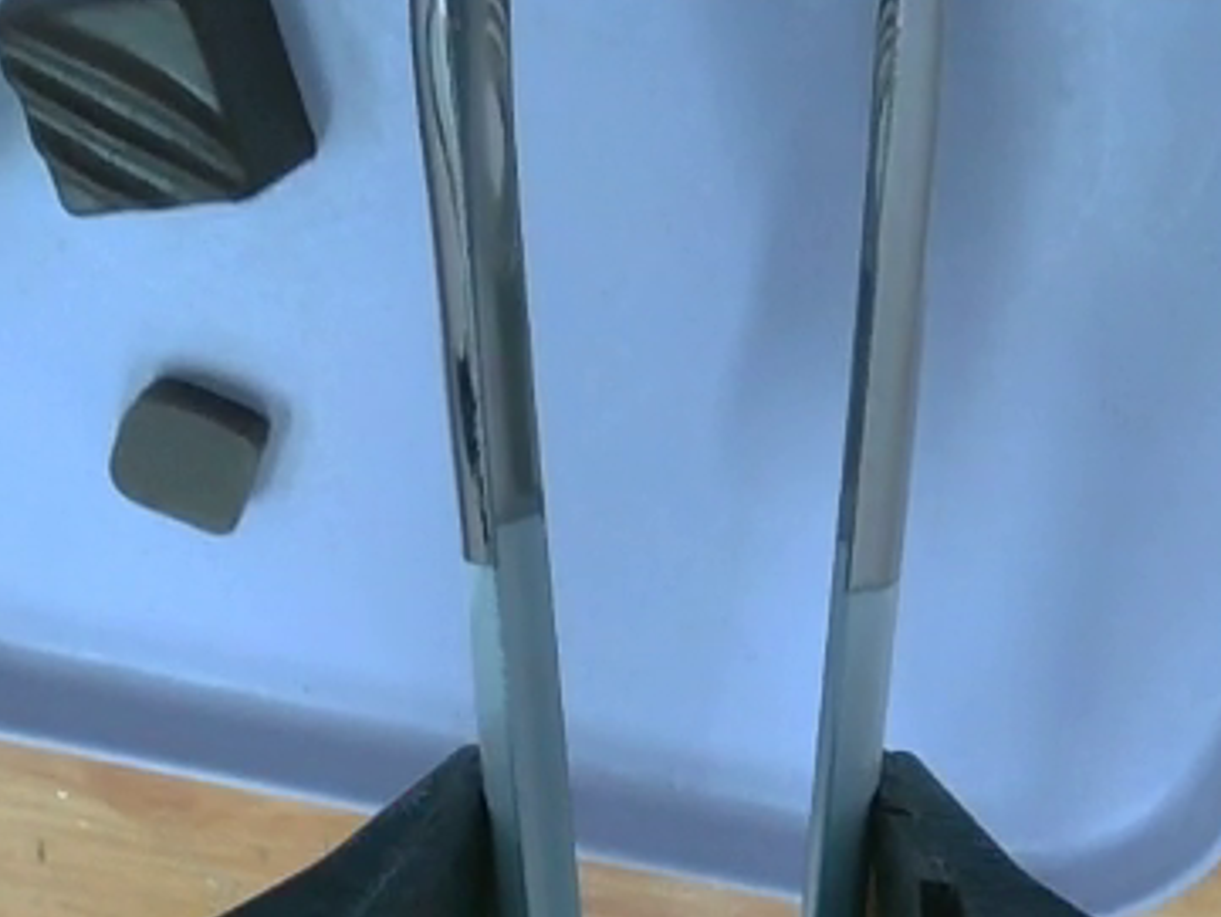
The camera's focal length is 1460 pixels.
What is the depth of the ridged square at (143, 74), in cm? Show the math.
Actual size: about 2.8 cm
Endpoints: (26, 112), (277, 32)
Apparent size = sqrt((277 - 26)^2 + (112 - 32)^2) = 263 px
Distance from the camera = focal length * actual size / apparent size = 1460 * 2.8 / 263 = 15.5 cm
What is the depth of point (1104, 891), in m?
0.23
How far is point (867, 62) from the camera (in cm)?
16.1
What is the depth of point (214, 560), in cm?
21.1
